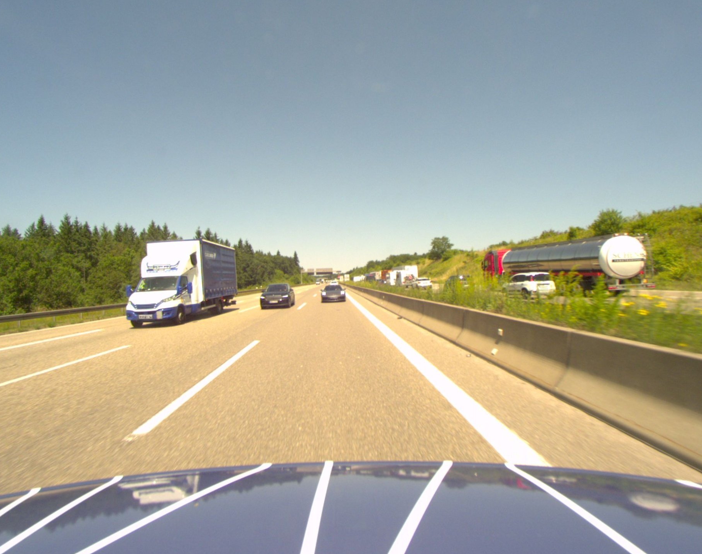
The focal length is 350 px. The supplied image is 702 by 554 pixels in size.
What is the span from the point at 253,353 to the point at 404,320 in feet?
22.6

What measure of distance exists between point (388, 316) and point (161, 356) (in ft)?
32.0

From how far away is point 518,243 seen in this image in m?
69.5

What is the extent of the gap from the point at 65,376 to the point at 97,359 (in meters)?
1.70

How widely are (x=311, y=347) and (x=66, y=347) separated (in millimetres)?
7721

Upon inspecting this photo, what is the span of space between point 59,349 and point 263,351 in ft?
21.4

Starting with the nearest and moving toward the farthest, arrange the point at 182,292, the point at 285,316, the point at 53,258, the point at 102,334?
the point at 102,334, the point at 182,292, the point at 285,316, the point at 53,258

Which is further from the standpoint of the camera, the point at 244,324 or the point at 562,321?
the point at 244,324

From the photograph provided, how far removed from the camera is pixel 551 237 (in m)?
60.2

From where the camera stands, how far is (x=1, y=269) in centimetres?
5817

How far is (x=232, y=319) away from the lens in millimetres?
16573

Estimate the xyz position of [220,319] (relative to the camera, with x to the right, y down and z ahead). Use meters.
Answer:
(-6.60, 2.14, 17.10)

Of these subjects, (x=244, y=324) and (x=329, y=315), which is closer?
(x=244, y=324)

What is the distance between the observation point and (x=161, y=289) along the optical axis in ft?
53.3

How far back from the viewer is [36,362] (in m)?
8.00

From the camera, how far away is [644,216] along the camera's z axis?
122 feet

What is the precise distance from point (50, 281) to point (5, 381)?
244 ft

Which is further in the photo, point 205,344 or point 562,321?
point 205,344

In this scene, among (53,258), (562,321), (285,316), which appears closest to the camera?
(562,321)

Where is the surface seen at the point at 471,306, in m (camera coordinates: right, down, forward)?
(3.10, 0.79, 9.39)

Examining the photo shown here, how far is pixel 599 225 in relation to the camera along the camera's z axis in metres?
44.0

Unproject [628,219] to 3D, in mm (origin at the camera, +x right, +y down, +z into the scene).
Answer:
(33285, -6934, 44946)

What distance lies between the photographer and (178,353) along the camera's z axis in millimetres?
8454
